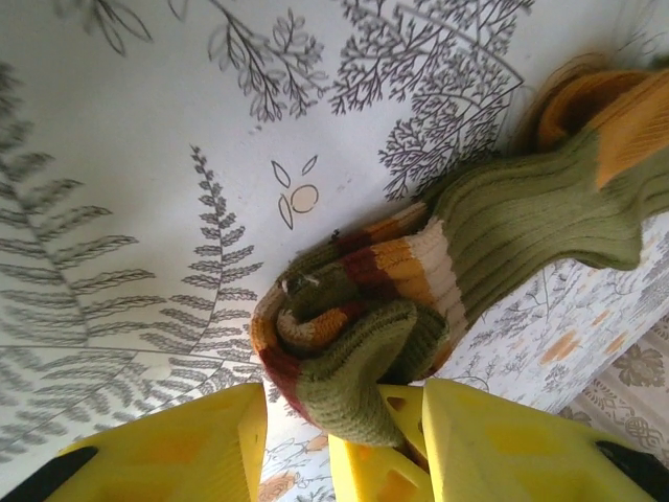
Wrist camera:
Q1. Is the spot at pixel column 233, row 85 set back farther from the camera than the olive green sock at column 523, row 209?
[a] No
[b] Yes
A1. [a] No

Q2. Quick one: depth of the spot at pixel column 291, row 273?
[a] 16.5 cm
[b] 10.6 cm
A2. [b] 10.6 cm

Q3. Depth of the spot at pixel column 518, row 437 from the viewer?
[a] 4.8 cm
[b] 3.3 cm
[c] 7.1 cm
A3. [c] 7.1 cm

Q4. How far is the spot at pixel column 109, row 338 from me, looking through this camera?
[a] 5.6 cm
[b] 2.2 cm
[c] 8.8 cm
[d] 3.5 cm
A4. [c] 8.8 cm

